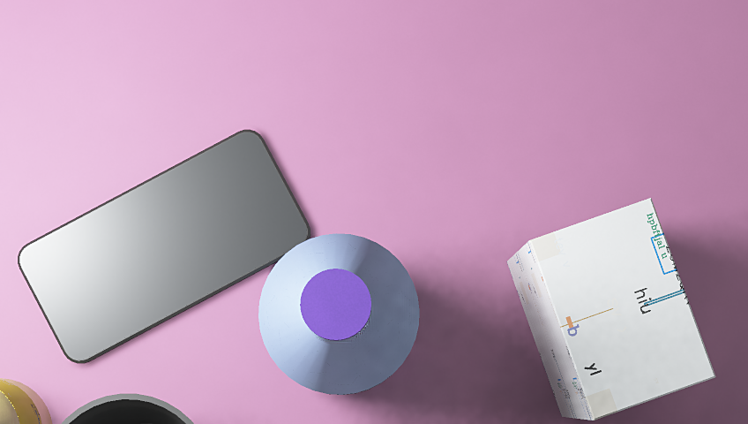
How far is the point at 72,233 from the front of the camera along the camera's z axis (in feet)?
4.060

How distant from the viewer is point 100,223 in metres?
1.238

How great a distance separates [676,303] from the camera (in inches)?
42.06

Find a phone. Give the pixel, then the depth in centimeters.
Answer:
[163, 246], 123.7 centimeters

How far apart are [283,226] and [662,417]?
235mm

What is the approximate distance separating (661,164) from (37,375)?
0.366m

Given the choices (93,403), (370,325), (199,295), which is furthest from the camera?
(199,295)

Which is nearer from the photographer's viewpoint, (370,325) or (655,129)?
(370,325)

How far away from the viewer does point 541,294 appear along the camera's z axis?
3.634 feet

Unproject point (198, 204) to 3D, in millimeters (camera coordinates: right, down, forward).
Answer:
(-97, -4, 1239)

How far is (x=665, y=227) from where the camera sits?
1247 millimetres

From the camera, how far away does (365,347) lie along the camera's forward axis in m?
1.016

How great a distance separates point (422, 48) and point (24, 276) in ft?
0.836

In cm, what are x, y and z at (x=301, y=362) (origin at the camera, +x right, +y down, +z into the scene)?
(-3.4, 6.9, 103.4)

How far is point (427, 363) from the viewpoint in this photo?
4.071 feet

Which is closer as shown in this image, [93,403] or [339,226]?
[93,403]

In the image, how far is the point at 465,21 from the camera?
1256 millimetres

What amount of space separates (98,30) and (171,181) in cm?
9.6
